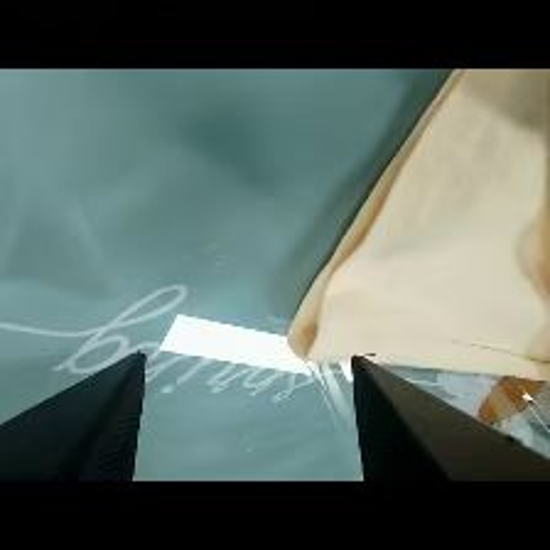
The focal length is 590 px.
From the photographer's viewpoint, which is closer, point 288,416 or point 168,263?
point 168,263

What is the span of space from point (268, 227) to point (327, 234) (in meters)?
0.023

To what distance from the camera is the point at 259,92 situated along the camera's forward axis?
165 millimetres

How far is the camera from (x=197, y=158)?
17.0 centimetres

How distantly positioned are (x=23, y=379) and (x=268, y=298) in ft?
0.281

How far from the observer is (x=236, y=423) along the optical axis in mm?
239

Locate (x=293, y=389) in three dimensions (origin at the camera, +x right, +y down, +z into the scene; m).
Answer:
(0.015, 0.043, 0.240)

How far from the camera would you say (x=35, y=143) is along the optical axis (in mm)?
152

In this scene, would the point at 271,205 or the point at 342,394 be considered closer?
the point at 271,205

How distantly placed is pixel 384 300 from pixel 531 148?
0.075 meters

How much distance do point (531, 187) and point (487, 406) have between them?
0.120 meters

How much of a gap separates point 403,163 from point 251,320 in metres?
0.075

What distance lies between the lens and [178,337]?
0.668 ft

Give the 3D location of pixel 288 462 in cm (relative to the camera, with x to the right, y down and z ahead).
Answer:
(1.5, 8.1, 26.6)

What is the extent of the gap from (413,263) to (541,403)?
0.143 meters

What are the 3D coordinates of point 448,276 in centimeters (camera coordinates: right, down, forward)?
(7.5, -0.3, 23.0)

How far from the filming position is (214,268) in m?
0.193

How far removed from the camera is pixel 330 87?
17.1 cm

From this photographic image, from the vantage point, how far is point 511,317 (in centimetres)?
26.0

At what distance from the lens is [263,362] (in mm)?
225

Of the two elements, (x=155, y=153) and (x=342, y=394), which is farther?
(x=342, y=394)
